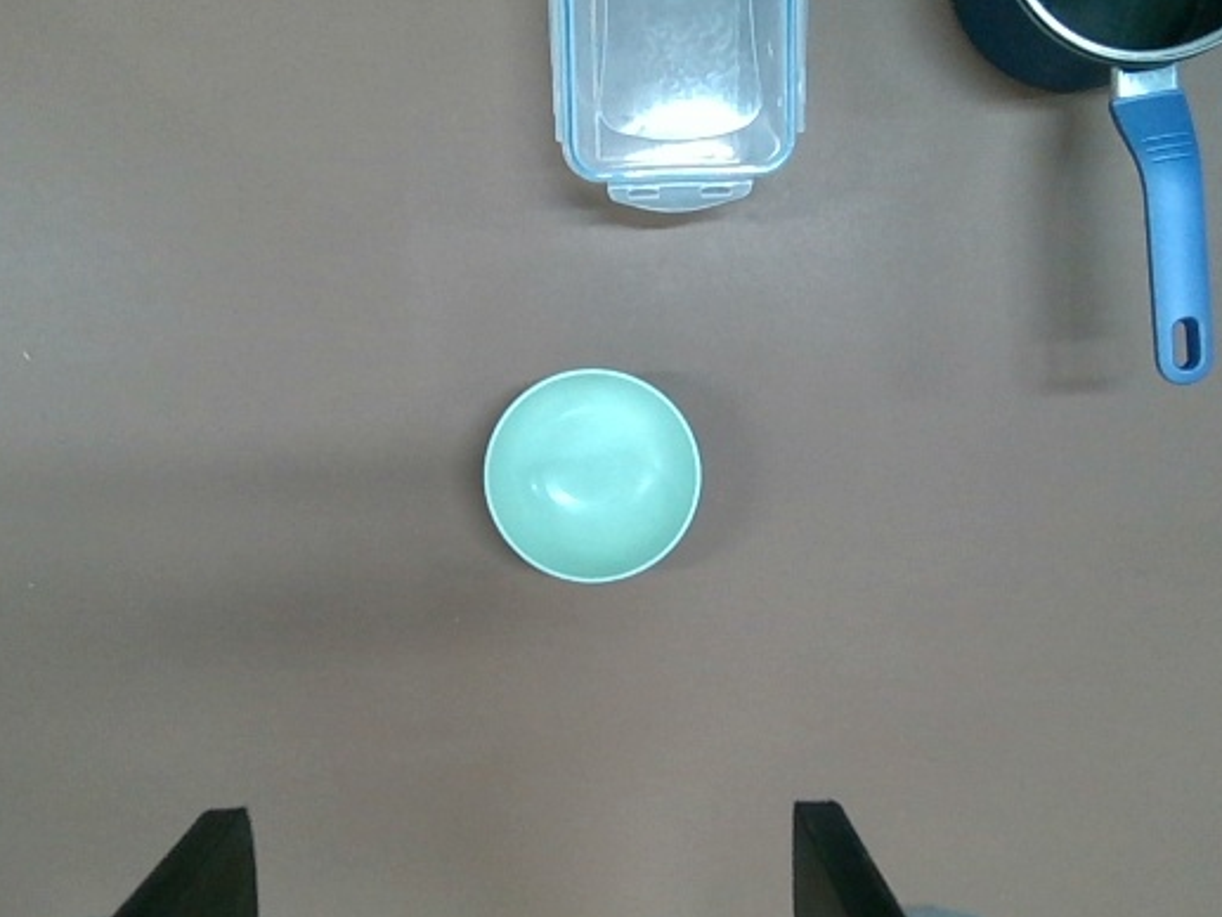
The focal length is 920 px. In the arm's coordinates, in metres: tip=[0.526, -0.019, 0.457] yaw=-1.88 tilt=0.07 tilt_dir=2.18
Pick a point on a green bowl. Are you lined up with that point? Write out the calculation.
Green bowl: pixel (592, 459)
Where the gripper would land: (588, 465)
Error right in the image ≈ 0.002 m
Error up in the image ≈ 0.004 m
Image right, in the arm's axes = (cos(yaw), sin(yaw)) = (cos(-1.88), sin(-1.88)) = (-0.304, -0.953)
Image up, in the arm's axes = (-sin(yaw), cos(yaw)) = (0.953, -0.304)
Move = error right × image right + error up × image up = 0.002 × (-0.304, -0.953) + 0.004 × (0.953, -0.304) = (0.003, -0.003) m
New position = tip + move = (0.526, -0.019) + (0.003, -0.003) = (0.529, -0.022) m
Distance to move = √(0.003² + (-0.003)²) = 0.004 m
Lined up (within 0.02 m)? 0.004 < 0.02, so yes
